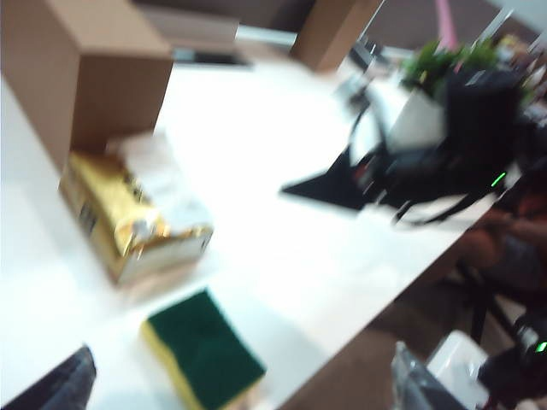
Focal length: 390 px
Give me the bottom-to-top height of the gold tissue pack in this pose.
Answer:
2.5 inches
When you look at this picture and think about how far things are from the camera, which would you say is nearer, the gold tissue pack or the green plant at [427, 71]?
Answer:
The gold tissue pack
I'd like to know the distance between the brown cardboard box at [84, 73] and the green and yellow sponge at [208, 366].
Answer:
10.9 inches
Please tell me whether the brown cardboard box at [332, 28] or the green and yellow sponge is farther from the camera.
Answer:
The brown cardboard box
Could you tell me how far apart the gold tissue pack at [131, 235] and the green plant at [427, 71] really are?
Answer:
29.5 inches
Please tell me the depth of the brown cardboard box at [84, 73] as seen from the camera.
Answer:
13.4 inches
